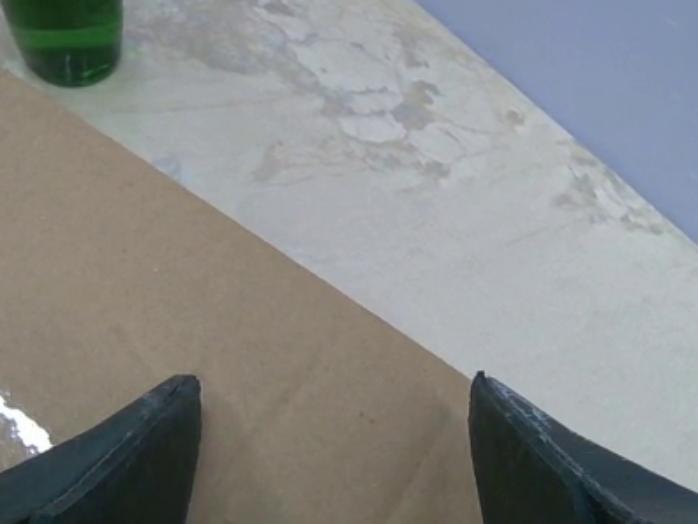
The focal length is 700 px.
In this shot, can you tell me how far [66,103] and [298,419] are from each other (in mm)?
348

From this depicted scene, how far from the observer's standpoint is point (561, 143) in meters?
0.49

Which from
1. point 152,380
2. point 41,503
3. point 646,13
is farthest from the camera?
point 646,13

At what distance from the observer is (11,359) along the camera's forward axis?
142 millimetres

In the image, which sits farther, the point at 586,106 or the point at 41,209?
the point at 586,106

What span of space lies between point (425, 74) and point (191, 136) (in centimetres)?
17.3

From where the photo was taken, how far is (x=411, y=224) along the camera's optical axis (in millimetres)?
426

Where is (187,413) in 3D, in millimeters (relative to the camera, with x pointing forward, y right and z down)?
(137, -32, 30)

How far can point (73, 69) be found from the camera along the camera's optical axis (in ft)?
1.38

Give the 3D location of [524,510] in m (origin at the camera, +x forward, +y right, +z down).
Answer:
(0.105, 0.027, 0.038)

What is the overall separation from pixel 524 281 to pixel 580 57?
0.516 feet

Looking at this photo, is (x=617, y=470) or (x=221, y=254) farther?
(x=221, y=254)

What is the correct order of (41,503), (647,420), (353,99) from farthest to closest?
(353,99) → (647,420) → (41,503)

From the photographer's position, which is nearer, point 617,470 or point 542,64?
point 617,470

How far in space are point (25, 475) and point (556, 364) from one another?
346 millimetres

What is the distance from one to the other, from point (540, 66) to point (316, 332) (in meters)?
0.39

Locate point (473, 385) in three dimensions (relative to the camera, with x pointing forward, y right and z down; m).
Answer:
(0.144, 0.026, 0.026)

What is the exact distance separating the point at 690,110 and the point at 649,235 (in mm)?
81

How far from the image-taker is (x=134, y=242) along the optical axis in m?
0.16

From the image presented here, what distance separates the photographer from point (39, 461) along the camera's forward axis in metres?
0.09

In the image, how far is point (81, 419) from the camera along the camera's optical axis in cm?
13.8

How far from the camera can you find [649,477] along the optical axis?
9.2 cm

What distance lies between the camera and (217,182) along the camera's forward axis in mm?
415
